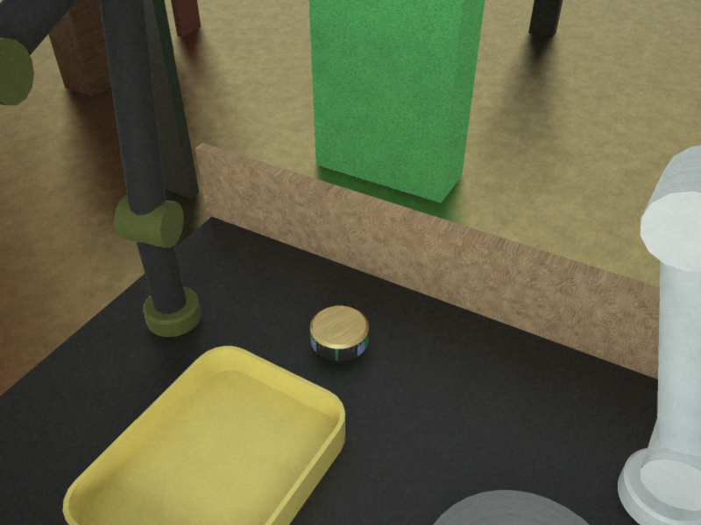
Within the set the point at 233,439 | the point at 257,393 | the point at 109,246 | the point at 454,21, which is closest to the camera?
the point at 233,439

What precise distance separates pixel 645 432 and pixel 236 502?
0.52 m

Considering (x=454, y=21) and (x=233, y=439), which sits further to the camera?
(x=454, y=21)

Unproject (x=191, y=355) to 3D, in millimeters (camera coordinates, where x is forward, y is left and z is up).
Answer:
(951, 229, -134)

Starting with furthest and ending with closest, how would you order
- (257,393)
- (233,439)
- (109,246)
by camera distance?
(109,246), (257,393), (233,439)

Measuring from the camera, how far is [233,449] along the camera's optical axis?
83.0 cm

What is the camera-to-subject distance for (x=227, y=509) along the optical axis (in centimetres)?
76.9

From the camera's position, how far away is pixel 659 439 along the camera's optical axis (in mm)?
709

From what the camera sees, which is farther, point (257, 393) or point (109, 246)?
point (109, 246)

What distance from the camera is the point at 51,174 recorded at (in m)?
2.40

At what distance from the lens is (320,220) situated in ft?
3.50

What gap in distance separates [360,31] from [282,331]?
1319mm

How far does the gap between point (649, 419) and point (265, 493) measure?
50.5 centimetres

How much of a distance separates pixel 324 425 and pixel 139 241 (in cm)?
34.3

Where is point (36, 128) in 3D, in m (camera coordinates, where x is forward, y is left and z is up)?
(2.653, 1.263, 0.541)

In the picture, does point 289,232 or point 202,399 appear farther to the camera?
point 289,232

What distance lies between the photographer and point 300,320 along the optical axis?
1003mm

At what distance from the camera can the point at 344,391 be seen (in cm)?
90.2

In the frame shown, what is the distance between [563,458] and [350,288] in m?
0.41

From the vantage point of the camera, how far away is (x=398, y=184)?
7.543ft

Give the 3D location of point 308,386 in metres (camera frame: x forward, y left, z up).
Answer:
(0.852, 0.054, -0.160)

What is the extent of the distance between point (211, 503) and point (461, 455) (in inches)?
12.17

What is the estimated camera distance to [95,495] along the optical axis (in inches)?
30.83
